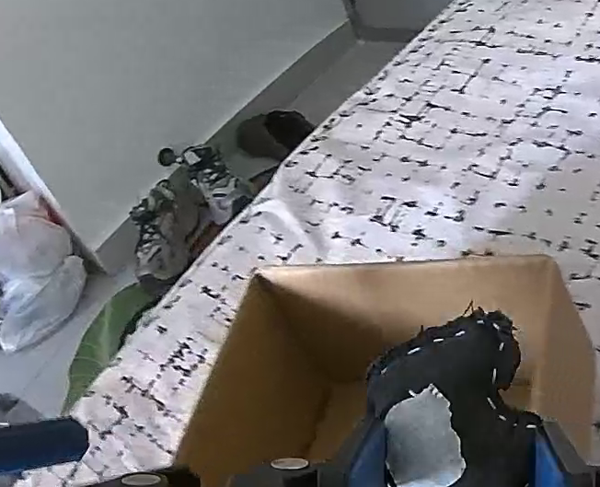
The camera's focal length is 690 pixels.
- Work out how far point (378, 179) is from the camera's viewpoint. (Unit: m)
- It's about 0.516 metres away.
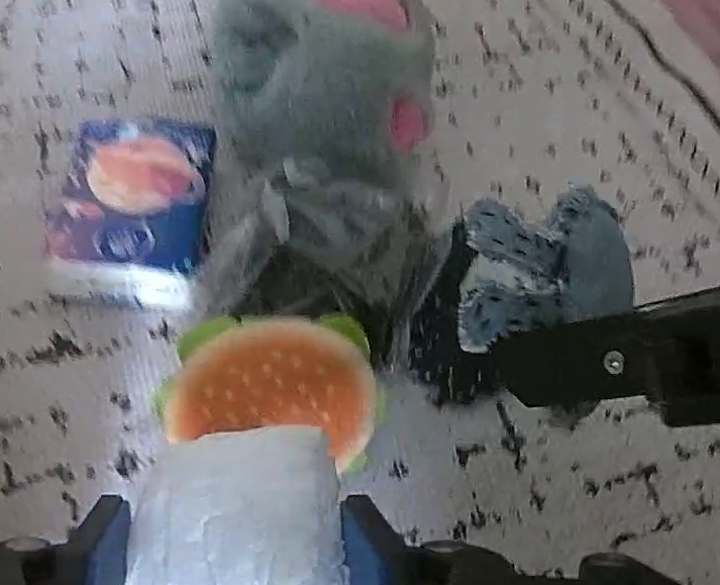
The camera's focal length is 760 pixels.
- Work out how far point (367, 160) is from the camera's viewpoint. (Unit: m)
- It's about 0.274 metres away.
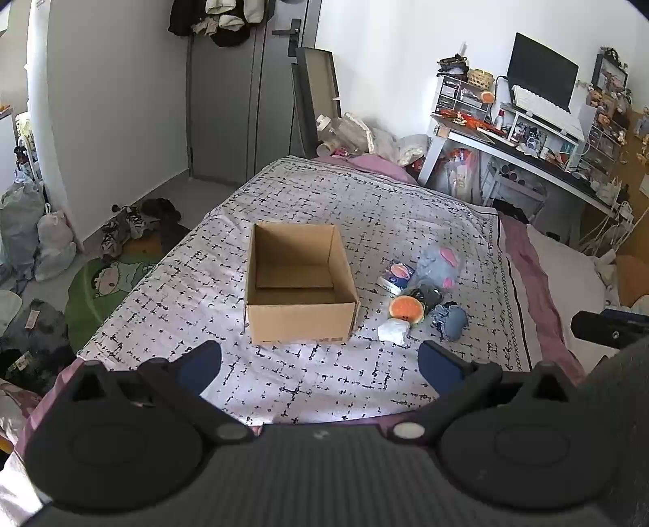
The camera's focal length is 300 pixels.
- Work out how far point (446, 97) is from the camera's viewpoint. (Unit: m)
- It's about 1.014 metres away.
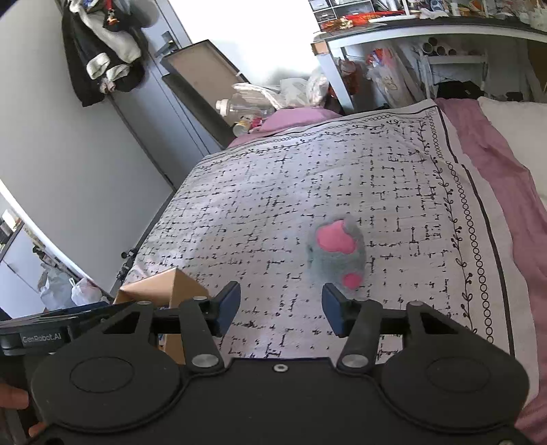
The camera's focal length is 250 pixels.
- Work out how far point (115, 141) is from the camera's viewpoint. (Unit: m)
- It's about 1.350 metres away.
